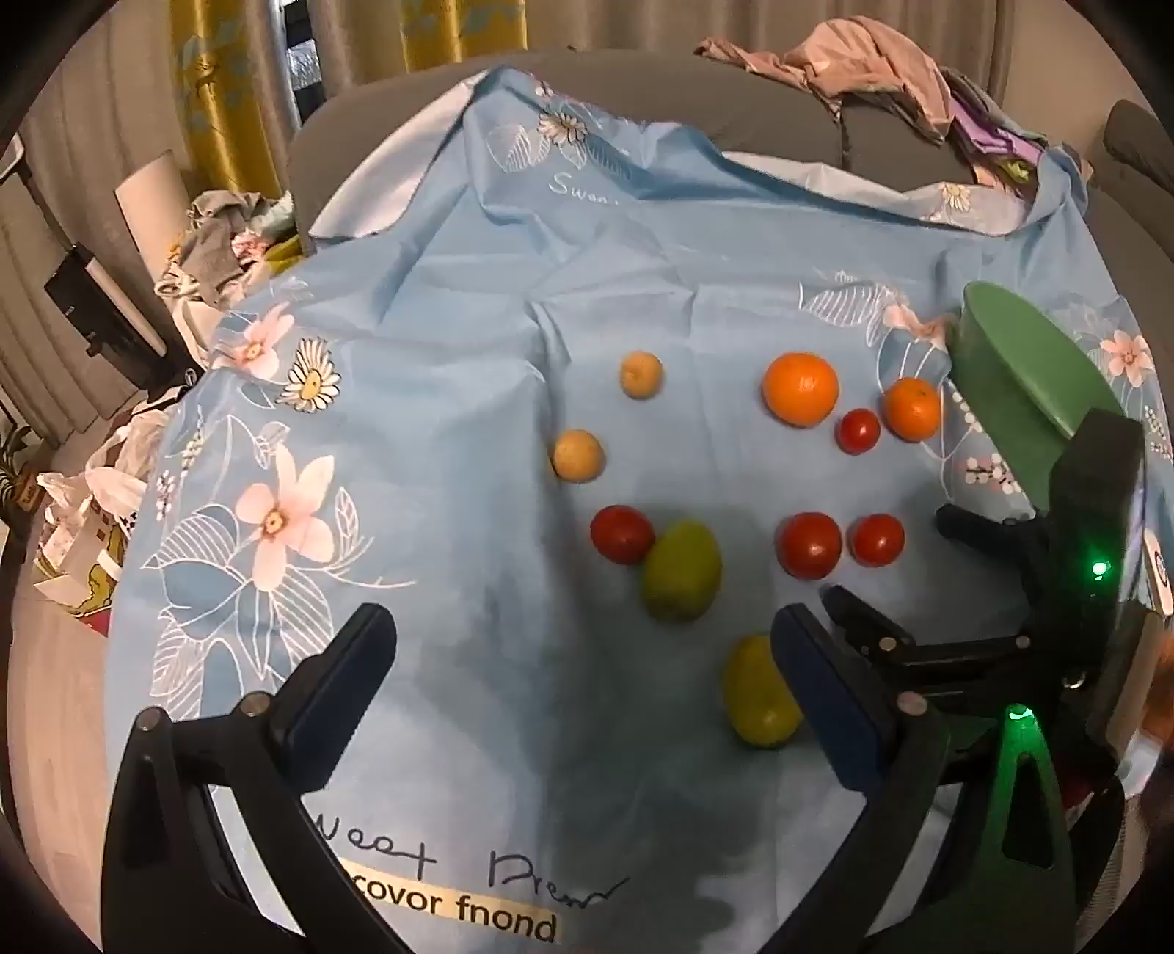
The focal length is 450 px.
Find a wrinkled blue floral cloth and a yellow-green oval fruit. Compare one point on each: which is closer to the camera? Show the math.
Wrinkled blue floral cloth: at (544, 776), depth ≈ 14.5 cm
Yellow-green oval fruit: at (682, 564), depth ≈ 17.2 cm
Compare the depths: 14.5 < 17.2
Closer: wrinkled blue floral cloth
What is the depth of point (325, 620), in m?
0.182
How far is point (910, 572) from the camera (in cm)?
18.9
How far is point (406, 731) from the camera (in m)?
0.154
